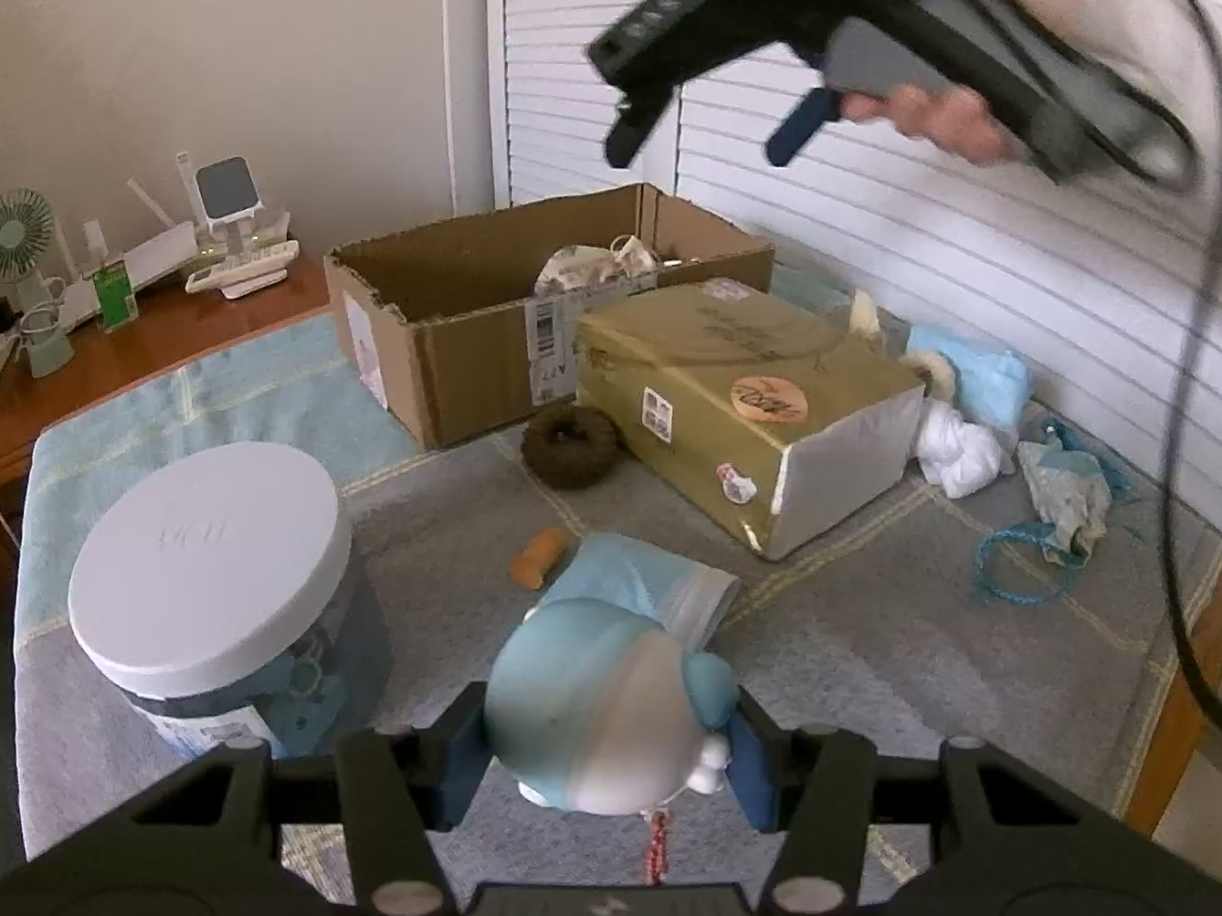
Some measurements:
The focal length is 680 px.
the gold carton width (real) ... 145mm
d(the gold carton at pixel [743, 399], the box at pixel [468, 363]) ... 127mm
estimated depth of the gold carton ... 246mm
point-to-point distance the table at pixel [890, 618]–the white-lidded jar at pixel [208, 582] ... 236mm
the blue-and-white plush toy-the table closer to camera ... the blue-and-white plush toy
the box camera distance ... 297mm
